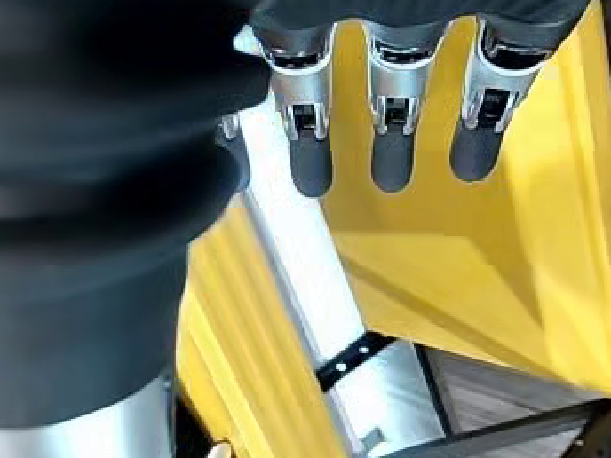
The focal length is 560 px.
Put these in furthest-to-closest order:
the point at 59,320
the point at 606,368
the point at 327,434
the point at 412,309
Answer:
the point at 412,309 > the point at 606,368 > the point at 327,434 > the point at 59,320

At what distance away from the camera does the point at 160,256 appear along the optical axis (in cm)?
6.8

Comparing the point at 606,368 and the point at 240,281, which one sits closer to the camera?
the point at 240,281

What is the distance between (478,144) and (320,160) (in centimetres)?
5.0

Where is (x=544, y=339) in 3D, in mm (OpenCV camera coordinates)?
(250, 116, 554)

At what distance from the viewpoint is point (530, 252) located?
520 millimetres

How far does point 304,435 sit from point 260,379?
4.6 centimetres

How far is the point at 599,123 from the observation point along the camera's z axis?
0.440 m

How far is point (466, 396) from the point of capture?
0.992 metres

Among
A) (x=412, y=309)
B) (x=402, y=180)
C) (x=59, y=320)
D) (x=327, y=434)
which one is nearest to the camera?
(x=59, y=320)

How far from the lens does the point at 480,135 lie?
0.160m

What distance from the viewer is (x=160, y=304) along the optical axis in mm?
75

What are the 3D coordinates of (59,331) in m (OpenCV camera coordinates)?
(-0.028, 0.012, 0.067)

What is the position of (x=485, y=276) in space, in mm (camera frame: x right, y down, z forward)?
(196, 51, 584)

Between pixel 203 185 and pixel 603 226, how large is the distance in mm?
463

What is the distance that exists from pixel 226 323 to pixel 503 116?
0.168 m

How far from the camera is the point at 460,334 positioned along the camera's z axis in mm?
661

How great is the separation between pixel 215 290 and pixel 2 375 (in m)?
0.196

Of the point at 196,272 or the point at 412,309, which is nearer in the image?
the point at 196,272

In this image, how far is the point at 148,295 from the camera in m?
0.072

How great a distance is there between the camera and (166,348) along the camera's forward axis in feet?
0.270

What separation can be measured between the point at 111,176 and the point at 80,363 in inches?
1.05

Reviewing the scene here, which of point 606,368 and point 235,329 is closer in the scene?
point 235,329
